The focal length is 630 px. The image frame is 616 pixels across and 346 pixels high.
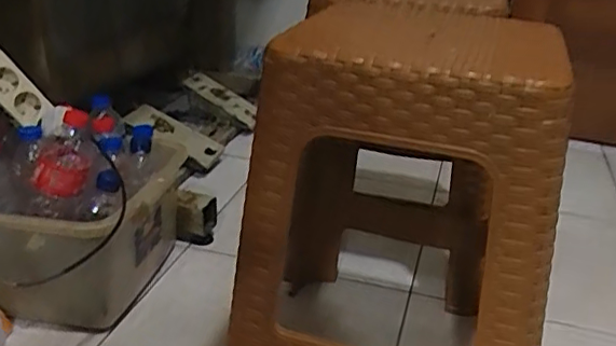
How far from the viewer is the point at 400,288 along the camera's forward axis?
3.399ft

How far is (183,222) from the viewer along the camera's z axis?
1.127 meters

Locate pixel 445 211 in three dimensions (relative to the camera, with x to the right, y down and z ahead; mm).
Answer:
(197, 56, 900)

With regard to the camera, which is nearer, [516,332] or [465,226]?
[516,332]

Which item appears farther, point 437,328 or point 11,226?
point 437,328

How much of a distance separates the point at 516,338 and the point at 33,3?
0.938m

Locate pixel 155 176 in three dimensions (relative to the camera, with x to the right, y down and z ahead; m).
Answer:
(-0.242, 0.005, 0.997)

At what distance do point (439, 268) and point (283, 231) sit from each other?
50.8 cm

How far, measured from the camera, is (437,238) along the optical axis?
37.04 inches

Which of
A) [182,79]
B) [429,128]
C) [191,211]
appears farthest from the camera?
[182,79]

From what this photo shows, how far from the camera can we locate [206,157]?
141.4 cm

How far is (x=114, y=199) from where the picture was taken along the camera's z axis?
2.882ft

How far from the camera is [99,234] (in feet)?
2.770

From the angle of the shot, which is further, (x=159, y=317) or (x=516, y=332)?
(x=159, y=317)

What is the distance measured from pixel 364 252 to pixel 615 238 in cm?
45.0

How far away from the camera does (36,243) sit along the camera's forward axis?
2.791 ft

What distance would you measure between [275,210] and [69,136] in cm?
38.8

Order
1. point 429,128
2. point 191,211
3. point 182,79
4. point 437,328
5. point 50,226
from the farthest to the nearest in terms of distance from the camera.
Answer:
1. point 182,79
2. point 191,211
3. point 437,328
4. point 50,226
5. point 429,128

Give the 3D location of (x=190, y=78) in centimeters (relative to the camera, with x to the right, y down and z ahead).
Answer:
(-32.6, -26.3, 173.4)

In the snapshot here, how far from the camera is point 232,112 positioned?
68.30 inches

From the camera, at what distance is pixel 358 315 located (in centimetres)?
98.6

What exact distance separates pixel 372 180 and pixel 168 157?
57.8 cm

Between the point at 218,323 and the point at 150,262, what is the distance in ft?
0.629
